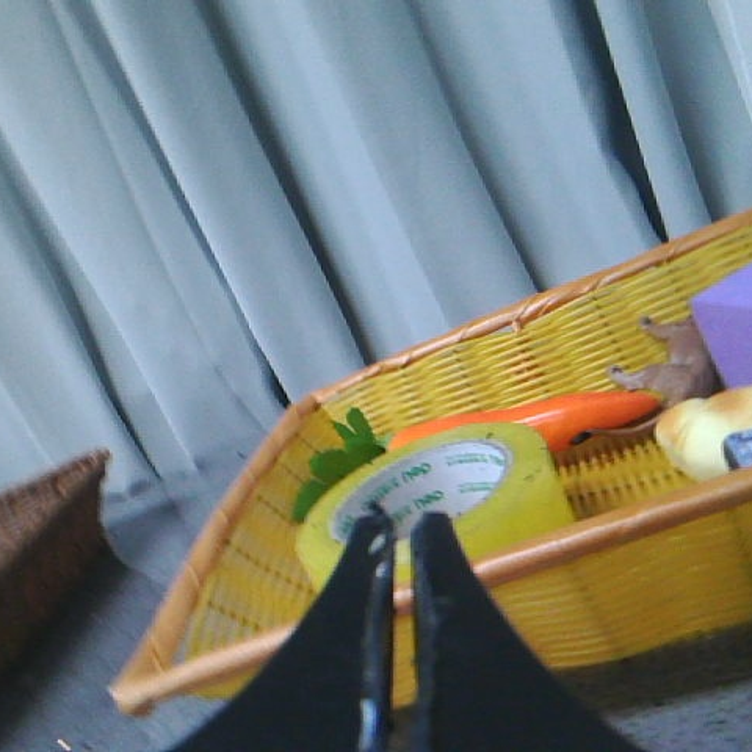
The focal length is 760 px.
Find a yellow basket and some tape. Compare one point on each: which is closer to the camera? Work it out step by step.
Yellow basket: at (669, 556), depth ≈ 21.6 cm
Tape: at (484, 473), depth ≈ 34.7 cm
Compare the depths: 21.6 < 34.7
Closer to the camera: yellow basket
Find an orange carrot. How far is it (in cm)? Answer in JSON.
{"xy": [564, 415], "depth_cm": 38.8}
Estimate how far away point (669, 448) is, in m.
0.331
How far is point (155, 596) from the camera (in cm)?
48.7
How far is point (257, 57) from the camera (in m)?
0.624
